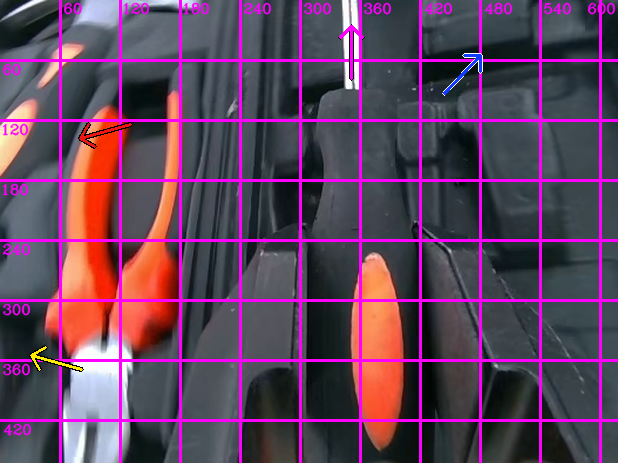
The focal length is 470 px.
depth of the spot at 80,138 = 16.6 centimeters.
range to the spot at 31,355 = 14.7 centimeters.
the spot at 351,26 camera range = 15.7 centimeters.
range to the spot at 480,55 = 14.6 centimeters.
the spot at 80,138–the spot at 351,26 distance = 10.4 centimeters.
